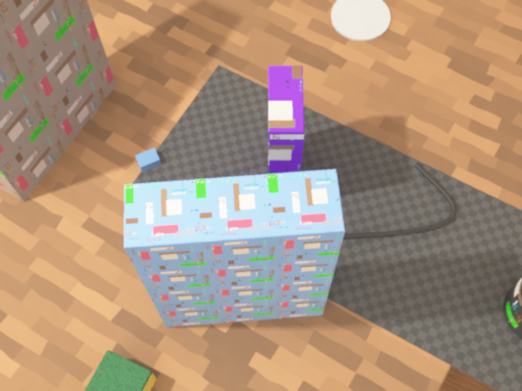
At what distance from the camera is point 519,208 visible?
87.8cm

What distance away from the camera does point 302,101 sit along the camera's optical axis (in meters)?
0.733

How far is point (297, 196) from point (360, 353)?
290 millimetres

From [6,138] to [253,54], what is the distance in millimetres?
365

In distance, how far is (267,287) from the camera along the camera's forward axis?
27.84 inches

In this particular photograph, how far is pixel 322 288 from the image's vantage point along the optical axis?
725mm

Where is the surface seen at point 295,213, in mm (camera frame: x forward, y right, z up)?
(587, 29, -15)

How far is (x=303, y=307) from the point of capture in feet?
2.573

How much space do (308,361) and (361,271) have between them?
5.01 inches

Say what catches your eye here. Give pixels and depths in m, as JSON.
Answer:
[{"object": "block", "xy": [148, 160], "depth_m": 0.895}]

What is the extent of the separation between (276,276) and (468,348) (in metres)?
0.276

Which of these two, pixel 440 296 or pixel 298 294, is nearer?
pixel 298 294

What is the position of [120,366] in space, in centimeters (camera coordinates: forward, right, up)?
(75.9, -15.4, -18.8)

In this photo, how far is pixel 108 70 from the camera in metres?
0.924

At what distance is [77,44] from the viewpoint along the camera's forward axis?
32.61 inches

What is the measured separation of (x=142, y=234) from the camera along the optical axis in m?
0.580

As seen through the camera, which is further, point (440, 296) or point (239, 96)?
point (239, 96)

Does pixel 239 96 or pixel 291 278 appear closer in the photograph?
pixel 291 278
